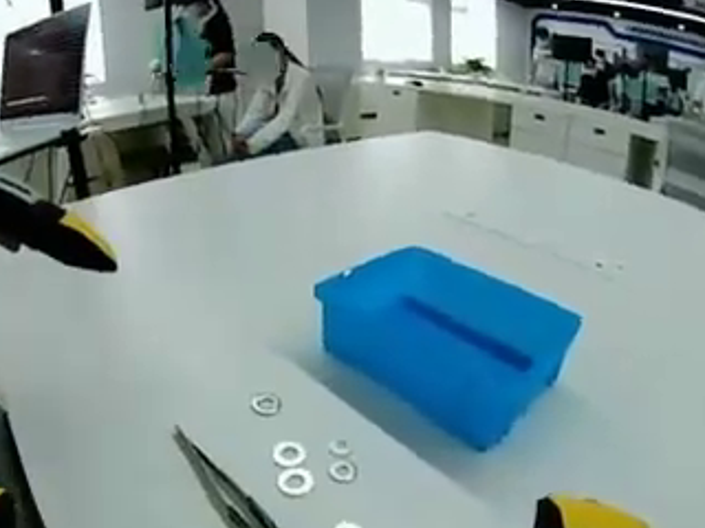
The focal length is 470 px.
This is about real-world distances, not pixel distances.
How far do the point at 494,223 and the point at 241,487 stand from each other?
20.15 inches

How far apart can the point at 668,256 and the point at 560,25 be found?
6.074 m

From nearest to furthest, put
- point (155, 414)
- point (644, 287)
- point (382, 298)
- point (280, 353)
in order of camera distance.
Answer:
point (155, 414) → point (280, 353) → point (382, 298) → point (644, 287)

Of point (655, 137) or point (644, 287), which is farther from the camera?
point (655, 137)

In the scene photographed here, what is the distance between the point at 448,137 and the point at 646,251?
2.510ft

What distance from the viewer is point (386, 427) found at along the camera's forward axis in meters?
0.281

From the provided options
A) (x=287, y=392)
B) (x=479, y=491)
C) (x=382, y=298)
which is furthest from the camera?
(x=382, y=298)

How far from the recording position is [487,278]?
1.188 feet

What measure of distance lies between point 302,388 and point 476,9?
258.59 inches

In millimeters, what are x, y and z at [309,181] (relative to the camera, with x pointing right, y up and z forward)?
(-71, 142, 786)

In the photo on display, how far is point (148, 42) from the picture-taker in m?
3.569

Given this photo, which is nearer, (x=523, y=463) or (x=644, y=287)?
(x=523, y=463)

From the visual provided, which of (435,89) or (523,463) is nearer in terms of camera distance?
(523,463)

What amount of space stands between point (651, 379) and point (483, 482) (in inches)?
7.83

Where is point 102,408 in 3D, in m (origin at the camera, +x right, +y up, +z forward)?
(-0.168, -0.098, 0.273)

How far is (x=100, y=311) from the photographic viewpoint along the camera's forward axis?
1.265 feet

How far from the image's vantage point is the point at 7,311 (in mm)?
372

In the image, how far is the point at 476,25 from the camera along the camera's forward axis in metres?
5.597

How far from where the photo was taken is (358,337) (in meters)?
0.318

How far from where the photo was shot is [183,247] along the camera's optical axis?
0.522 meters

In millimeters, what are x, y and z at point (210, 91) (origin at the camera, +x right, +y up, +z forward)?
(-755, 970, 2364)

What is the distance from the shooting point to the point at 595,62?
4329 mm

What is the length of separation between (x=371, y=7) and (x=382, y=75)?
5.581ft
